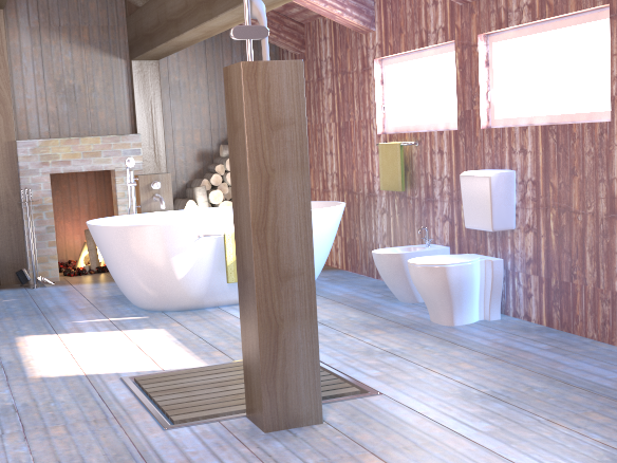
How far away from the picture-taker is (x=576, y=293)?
5.20m

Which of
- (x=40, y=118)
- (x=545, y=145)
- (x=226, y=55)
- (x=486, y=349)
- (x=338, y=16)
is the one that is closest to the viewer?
(x=486, y=349)

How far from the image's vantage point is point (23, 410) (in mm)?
4285

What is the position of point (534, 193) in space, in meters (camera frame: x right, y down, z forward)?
(1.31, -0.22, 5.50)

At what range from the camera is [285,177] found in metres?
3.72

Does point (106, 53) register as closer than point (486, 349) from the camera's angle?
No

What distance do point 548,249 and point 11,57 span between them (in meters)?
5.36

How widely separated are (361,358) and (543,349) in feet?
3.13

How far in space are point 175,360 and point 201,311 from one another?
150cm

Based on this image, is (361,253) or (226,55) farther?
(226,55)

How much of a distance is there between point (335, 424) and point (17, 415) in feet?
4.86

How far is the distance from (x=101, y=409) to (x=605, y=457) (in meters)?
2.20

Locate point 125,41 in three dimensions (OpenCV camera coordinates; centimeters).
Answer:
(-172, -178, 884)

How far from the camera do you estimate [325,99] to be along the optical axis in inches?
330

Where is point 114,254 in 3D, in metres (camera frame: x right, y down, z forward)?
(-1.35, 0.16, 6.51)

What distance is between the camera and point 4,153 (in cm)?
842

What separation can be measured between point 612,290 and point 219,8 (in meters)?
2.99

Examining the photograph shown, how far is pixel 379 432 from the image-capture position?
12.1ft

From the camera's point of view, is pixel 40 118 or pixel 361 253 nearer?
pixel 361 253

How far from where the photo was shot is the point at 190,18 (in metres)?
6.71

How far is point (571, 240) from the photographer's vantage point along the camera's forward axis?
17.1ft

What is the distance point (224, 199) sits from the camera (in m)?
8.94

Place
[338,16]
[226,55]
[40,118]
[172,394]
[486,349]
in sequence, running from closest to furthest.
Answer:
[172,394] → [486,349] → [338,16] → [40,118] → [226,55]
